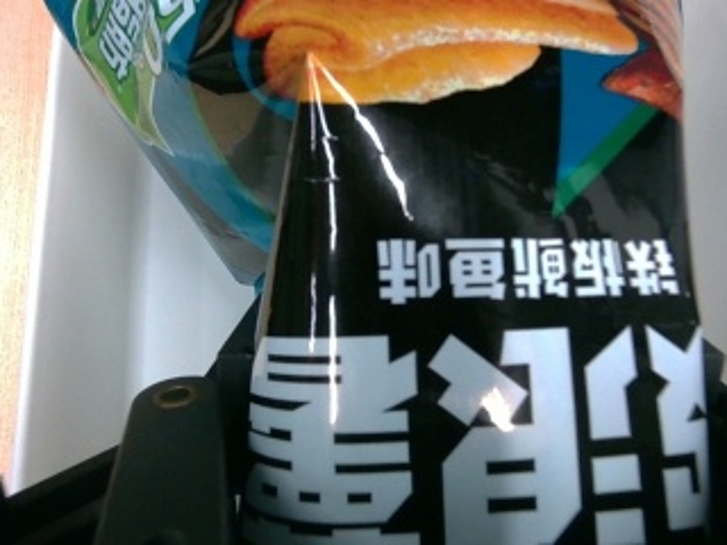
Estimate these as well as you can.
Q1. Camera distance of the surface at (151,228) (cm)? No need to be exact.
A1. 17 cm, roughly.

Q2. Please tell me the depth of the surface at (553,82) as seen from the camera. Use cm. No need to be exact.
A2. It's roughly 6 cm from the lens.

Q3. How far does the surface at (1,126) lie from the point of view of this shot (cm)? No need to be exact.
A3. 17 cm from the camera.

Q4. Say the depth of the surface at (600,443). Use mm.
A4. Somewhere near 61 mm.

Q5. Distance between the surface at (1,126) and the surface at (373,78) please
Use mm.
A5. Best guess: 164 mm.

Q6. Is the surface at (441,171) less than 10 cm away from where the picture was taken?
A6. Yep.

